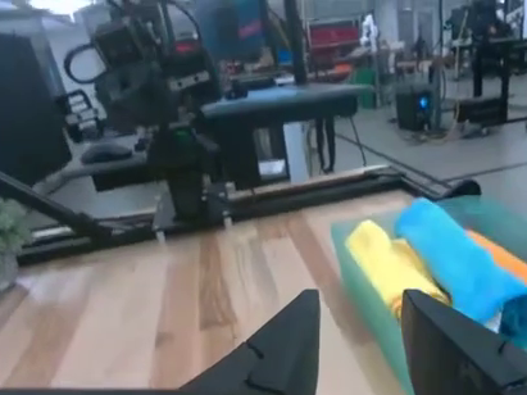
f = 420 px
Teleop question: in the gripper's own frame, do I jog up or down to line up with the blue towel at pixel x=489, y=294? down
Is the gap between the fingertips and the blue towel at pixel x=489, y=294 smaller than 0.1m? no
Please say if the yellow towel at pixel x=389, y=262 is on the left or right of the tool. right
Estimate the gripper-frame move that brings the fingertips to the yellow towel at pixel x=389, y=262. right 0.046m, down 0.092m, forward 0.227m
